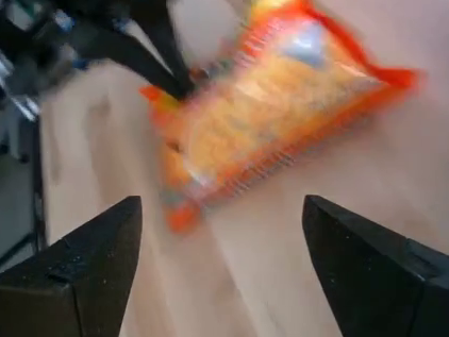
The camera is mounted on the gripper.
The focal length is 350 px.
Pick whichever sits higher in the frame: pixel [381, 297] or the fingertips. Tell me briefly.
The fingertips are higher in the frame.
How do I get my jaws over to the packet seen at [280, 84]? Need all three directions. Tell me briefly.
Approximately 31 millimeters right, 27 millimeters up and 81 millimeters forward.
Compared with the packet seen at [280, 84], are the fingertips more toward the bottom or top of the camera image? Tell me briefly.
The fingertips are closer to the bottom edge than the packet seen at [280, 84].
